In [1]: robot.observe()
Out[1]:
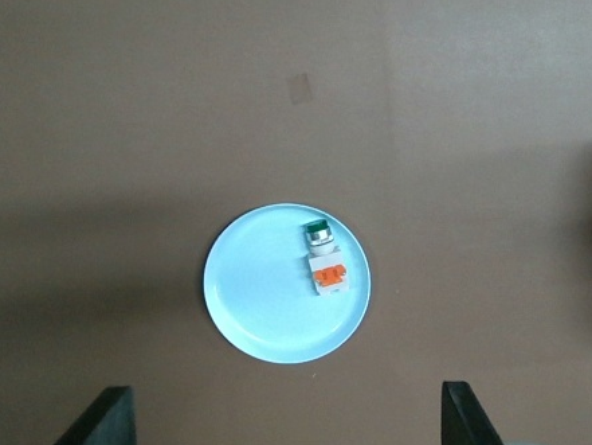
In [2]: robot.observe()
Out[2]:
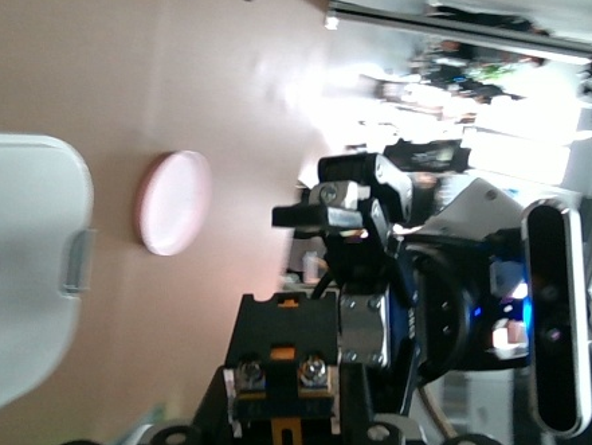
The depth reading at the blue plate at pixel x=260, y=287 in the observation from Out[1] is 59.4 cm.
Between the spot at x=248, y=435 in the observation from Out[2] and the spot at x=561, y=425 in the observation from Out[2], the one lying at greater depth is the spot at x=561, y=425 in the observation from Out[2].
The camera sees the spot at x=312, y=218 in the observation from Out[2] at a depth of 29.2 cm.
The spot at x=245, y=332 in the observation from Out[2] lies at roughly 16.8 cm from the camera.
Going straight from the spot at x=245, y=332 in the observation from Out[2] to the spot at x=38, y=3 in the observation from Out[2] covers 56.5 cm.
